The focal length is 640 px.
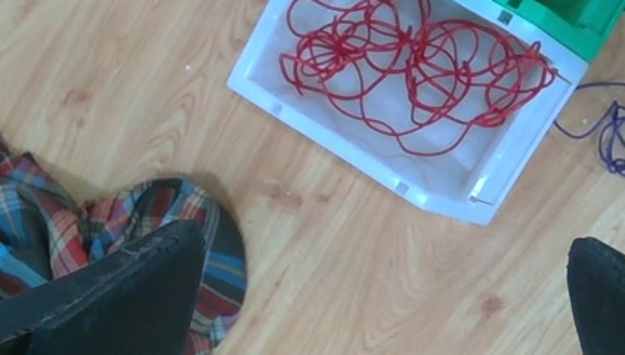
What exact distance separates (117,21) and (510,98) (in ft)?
0.98

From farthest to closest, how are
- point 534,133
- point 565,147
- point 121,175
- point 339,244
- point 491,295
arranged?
point 121,175 → point 339,244 → point 491,295 → point 565,147 → point 534,133

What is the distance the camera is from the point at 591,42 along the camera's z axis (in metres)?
0.36

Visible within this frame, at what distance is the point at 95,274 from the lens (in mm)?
111

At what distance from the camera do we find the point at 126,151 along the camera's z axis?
20.15 inches

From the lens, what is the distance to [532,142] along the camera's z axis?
383 millimetres

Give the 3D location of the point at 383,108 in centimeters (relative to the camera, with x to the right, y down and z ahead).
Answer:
(5.0, -4.7, 43.6)

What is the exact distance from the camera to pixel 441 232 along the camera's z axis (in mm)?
445

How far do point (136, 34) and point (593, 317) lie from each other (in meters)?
0.44

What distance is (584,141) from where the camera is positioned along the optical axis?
40.5 centimetres

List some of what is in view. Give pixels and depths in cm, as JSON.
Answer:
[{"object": "green bin", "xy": [590, 19], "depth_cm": 35.3}, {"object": "white bin", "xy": [339, 116], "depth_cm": 41.6}]

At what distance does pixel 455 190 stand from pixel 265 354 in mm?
208

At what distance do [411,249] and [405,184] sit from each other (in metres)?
0.10

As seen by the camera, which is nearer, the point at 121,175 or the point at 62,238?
the point at 62,238

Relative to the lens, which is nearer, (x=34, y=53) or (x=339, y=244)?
(x=339, y=244)

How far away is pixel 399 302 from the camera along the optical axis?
463mm

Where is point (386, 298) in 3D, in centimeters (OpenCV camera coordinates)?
(5.5, 8.8, 46.6)

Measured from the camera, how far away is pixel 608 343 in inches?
4.43
